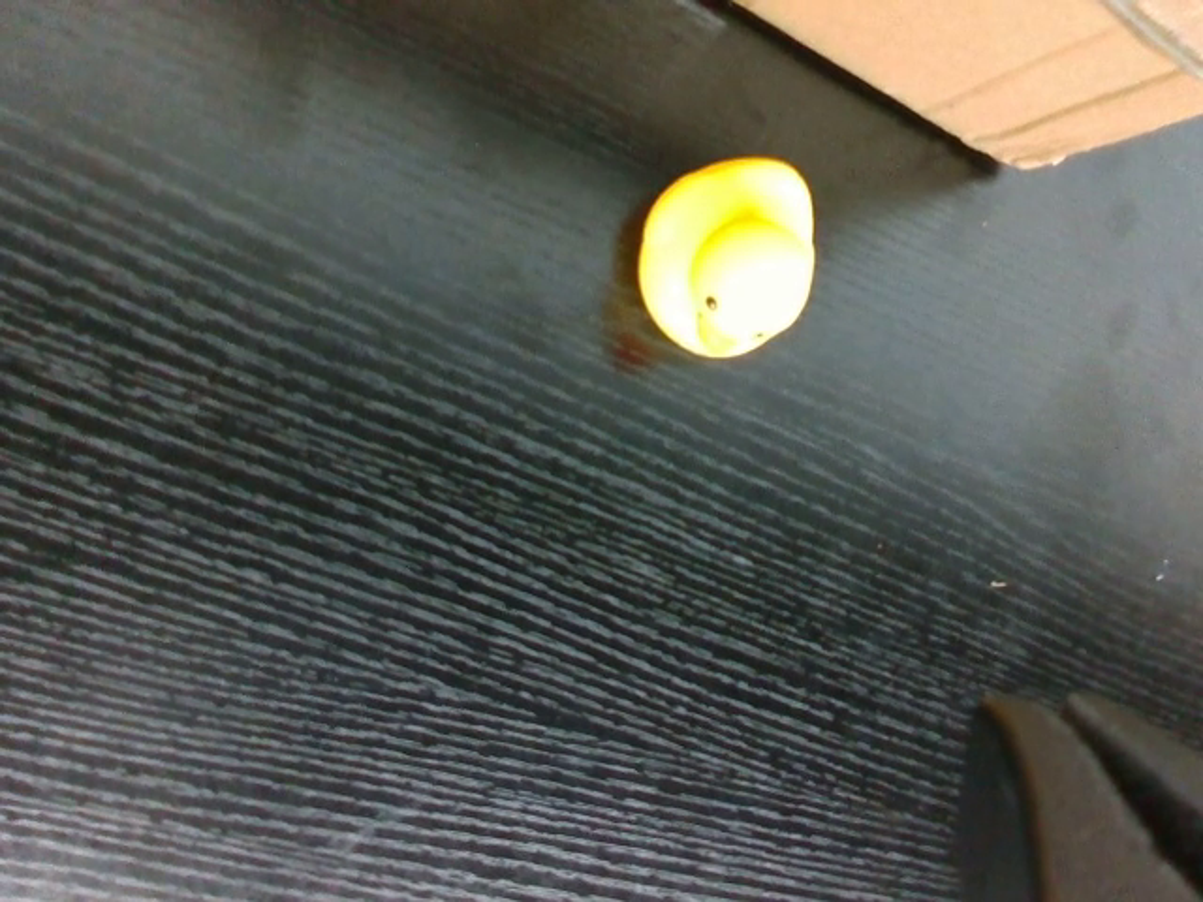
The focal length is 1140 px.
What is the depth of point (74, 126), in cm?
24.9
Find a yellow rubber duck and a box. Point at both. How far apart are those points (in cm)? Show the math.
Yellow rubber duck: pixel (728, 233), depth ~ 27.3 cm
Box: pixel (1038, 83), depth ~ 28.9 cm
Offset across the image ~ 8.9 cm
Depth offset = 28.9 - 27.3 = 1.6 cm
Straight-line distance = sqrt(offset across the image**2 + depth offset**2) = sqrt(8.9**2 + 1.6**2) = 9.0 cm
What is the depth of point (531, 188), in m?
0.288
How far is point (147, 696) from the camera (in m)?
0.258
